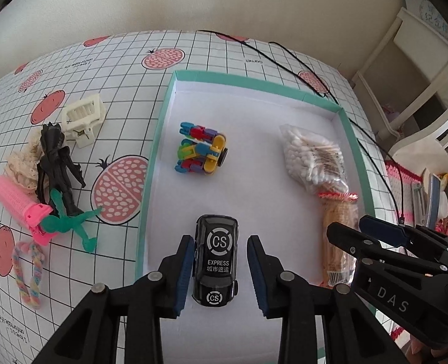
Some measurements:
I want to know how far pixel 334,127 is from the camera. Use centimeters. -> 21.9
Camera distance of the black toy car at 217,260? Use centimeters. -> 11.9
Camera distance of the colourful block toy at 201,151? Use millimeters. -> 143
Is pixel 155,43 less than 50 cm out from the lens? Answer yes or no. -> Yes.
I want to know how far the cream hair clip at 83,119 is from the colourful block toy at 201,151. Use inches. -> 5.3
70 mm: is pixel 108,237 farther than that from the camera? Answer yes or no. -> Yes.
